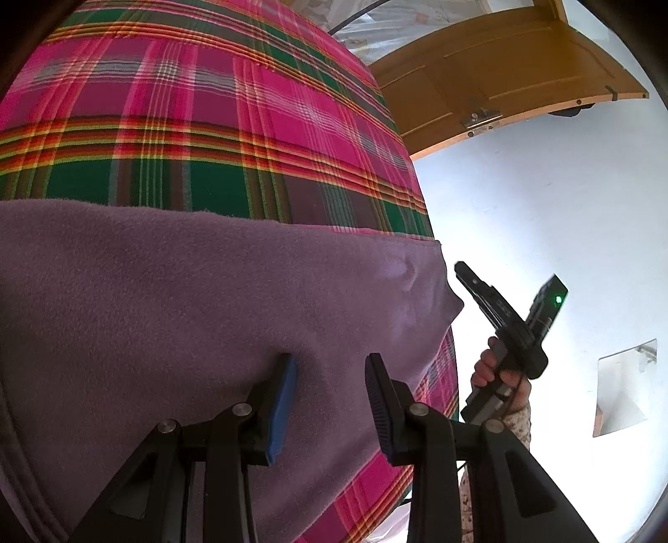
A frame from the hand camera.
Query: From the viewpoint of this shot, is point (443, 443) under 2.5 cm away?
Result: no
Query: Could you work out the distance between point (254, 206) and point (234, 83)? Reply in plain English.
Result: Straight-line distance, point (254, 206) to point (234, 83): 11.6 cm.
Query: Distance of point (254, 206) from the lens? Reply in plain English.
Result: Measured from the camera, point (254, 206) is 13.5 cm away.
Query: Depth estimate for point (137, 378), please. Reply in plain English.
Result: Looking through the camera, point (137, 378) is about 7.1 cm away.
Query: Work out how far point (443, 443) is from point (473, 128). Reply in plain English.
Result: The distance of point (443, 443) from point (473, 128) is about 110.3 cm.
